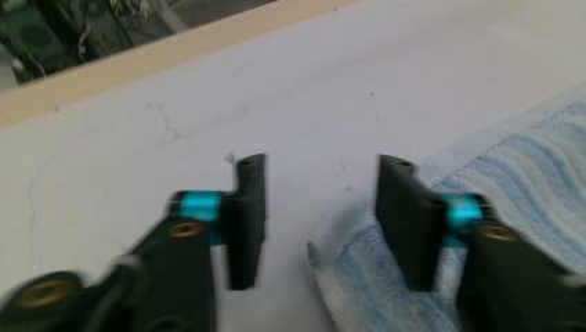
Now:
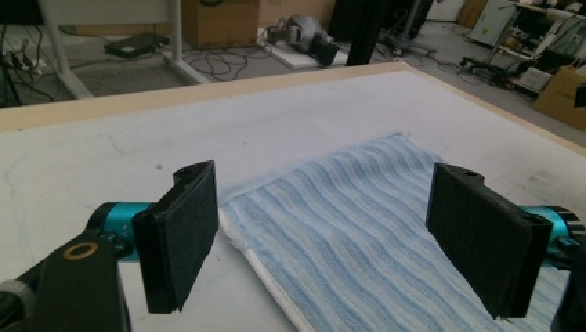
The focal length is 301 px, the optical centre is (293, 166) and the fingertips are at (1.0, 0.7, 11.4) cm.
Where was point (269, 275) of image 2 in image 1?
out of view
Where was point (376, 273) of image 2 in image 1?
out of view
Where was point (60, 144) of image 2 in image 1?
[97, 128]
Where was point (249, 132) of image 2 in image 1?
[376, 71]
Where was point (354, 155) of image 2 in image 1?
out of view
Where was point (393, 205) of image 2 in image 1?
out of view
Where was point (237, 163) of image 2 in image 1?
[361, 140]
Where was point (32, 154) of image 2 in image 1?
[64, 149]
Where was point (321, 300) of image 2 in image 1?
out of view
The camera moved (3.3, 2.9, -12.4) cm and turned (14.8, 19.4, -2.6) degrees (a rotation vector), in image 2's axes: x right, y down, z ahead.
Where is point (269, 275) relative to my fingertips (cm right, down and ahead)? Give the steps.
Same point in image 1: out of view, so can't triangulate
Depth ≈ 19.1 cm
Right of the camera = (x - centre x) * depth / focal length = (269 - 293) * 19.1 / 301 = -1.5 cm
Down from the camera = (y - centre y) * depth / focal length = (275 - 166) * 19.1 / 301 = 6.9 cm
Offset = (right, down, depth) - fingertips = (-1.5, 6.9, 19.1) - (1.0, 0.7, 11.4) = (-2.5, 6.2, 7.7) cm
Would the fingertips close on that exact spot? no
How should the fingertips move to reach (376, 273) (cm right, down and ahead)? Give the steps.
Same point in image 1: out of view, so can't triangulate
Depth ≈ 20.7 cm
Right of the camera = (x - centre x) * depth / focal length = (376 - 293) * 20.7 / 301 = 5.7 cm
Down from the camera = (y - centre y) * depth / focal length = (273 - 166) * 20.7 / 301 = 7.4 cm
Offset = (right, down, depth) - fingertips = (5.7, 7.4, 20.7) - (1.0, 0.7, 11.4) = (4.7, 6.7, 9.3) cm
Would the fingertips close on that exact spot? no
